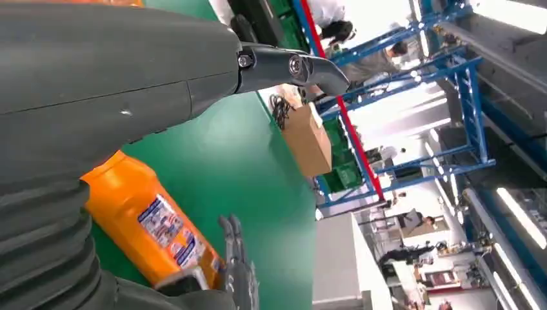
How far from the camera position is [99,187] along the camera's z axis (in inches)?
11.12

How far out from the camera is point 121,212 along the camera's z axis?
0.294 metres

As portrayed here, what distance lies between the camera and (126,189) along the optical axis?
298mm
